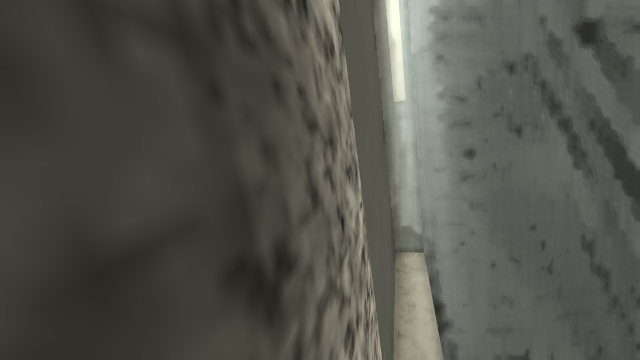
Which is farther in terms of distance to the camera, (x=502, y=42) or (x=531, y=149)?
(x=502, y=42)

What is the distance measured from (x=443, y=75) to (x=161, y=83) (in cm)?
45.9

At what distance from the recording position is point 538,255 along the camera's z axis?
0.154 meters

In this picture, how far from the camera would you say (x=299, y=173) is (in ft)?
0.617

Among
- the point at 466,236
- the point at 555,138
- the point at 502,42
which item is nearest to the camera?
the point at 555,138

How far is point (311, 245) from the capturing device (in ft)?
0.657

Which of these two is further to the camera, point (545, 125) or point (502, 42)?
point (502, 42)

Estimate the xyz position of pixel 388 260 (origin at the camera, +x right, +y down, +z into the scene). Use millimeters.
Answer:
(268, 315, 904)

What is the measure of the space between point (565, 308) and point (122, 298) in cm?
21.1

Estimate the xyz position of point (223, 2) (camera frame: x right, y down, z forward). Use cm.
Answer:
(-4.9, -9.0, 11.7)

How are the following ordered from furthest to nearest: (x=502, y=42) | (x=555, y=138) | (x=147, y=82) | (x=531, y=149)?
(x=502, y=42) > (x=531, y=149) > (x=555, y=138) > (x=147, y=82)

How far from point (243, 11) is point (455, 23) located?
0.309m

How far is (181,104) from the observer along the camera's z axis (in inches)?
3.55

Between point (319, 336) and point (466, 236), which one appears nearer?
point (319, 336)

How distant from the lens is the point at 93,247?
62 mm

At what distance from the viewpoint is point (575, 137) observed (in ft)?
0.372

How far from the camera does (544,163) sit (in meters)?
0.140

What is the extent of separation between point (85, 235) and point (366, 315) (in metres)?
0.437

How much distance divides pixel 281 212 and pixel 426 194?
886 mm

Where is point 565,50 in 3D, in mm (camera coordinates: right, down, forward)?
(123, -65, 116)

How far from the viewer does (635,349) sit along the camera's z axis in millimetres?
91

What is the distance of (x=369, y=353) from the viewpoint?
407 millimetres

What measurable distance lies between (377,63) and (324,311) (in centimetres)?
119.5
